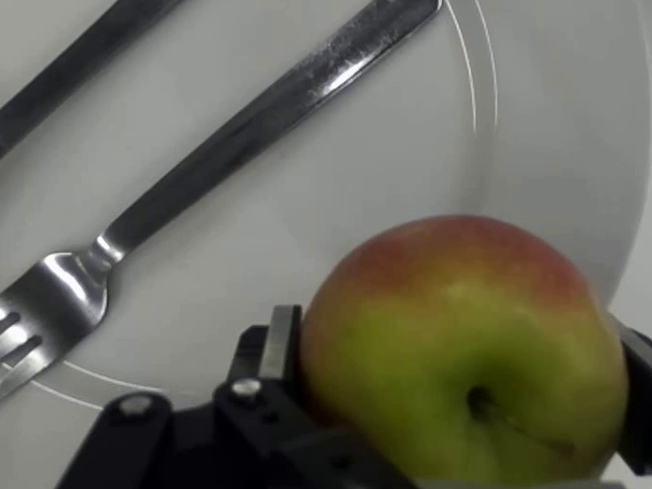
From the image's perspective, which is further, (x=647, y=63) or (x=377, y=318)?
(x=647, y=63)

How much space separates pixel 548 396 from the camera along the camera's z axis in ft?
0.408

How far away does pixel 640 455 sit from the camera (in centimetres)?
13.8

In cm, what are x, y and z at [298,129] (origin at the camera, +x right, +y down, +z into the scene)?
(-0.9, -3.6, 21.6)

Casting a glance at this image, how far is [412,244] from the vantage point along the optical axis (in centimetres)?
13.8

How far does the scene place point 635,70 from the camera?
21.8 centimetres

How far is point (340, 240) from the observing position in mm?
216

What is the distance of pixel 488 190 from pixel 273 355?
0.109 metres

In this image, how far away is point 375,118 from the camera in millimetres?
218

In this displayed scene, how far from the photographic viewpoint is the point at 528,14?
0.712 ft

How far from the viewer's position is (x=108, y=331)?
0.691 ft

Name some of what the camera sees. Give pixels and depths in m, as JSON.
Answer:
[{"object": "knife", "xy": [31, 102], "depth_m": 0.204}, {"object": "fork", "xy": [241, 141], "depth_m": 0.211}, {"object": "apple", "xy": [459, 344], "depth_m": 0.125}]

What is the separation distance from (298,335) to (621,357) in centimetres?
6.5

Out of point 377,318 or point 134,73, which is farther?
point 134,73

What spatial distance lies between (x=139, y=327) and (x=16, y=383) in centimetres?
3.9

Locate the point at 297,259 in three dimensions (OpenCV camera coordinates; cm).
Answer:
(-0.9, 0.5, 21.5)

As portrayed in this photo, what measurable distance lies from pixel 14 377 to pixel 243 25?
126 millimetres

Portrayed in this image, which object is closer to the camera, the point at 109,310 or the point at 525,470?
the point at 525,470
